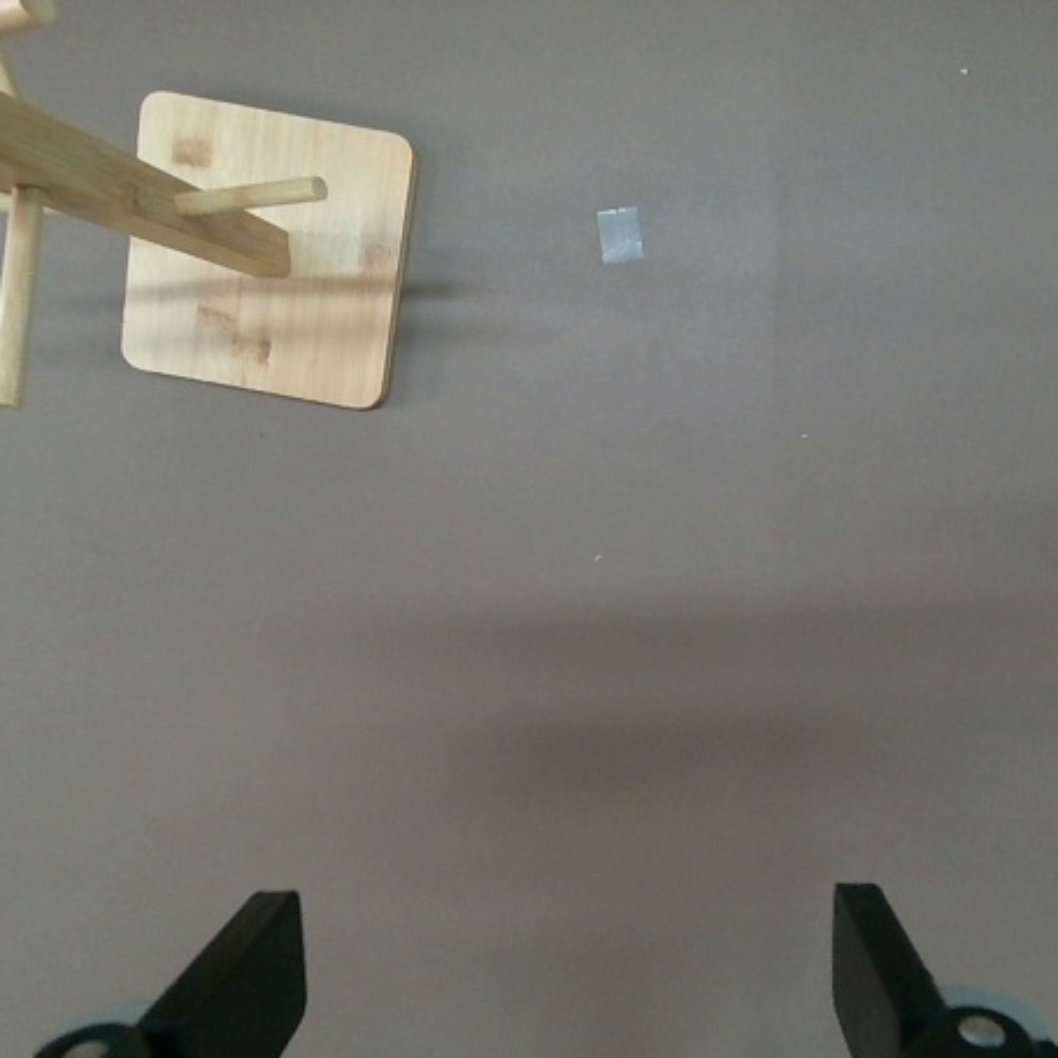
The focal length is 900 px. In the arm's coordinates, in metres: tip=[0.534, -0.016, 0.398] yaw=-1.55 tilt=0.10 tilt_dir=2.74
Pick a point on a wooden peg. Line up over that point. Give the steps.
Wooden peg: at (289, 191)
Spot straight below the gripper: (641, 549)
Offset right in the picture ~ -0.143 m
Offset up in the picture ~ 0.182 m
Picture right, in the arm's axes = (cos(yaw), sin(yaw)) = (cos(-1.55), sin(-1.55)) = (0.021, -1.000)
Picture up, in the arm's axes = (-sin(yaw), cos(yaw)) = (1.000, 0.021)
Move = offset right * picture right + offset up * picture up = -0.143 * (0.021, -1.000) + 0.182 * (1.000, 0.021) = (0.179, 0.147) m
New position = tip + move = (0.534, -0.016) + (0.179, 0.147) = (0.713, 0.131) m
Length of the move = sqrt(0.179**2 + 0.147**2) = 0.232 m
Lined up already (within 0.02 m)? 0.232 >= 0.02, so no
